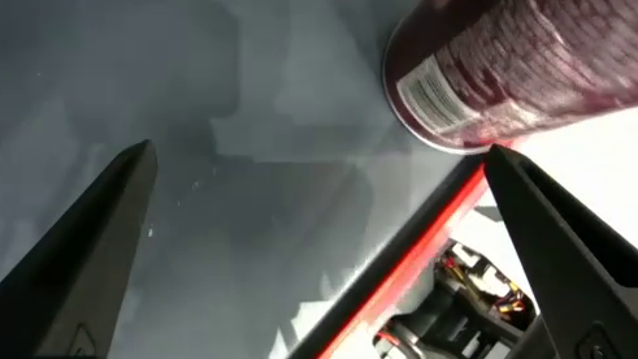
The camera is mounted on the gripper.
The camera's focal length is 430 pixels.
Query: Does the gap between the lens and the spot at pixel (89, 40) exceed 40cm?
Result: no
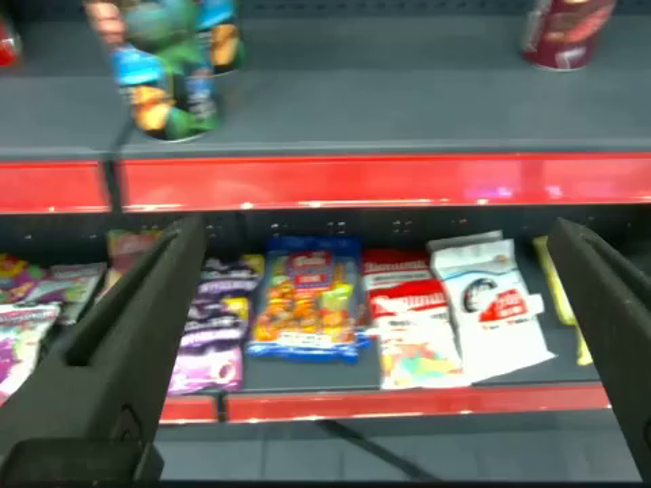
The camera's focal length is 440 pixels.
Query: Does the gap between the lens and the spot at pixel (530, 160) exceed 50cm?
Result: no
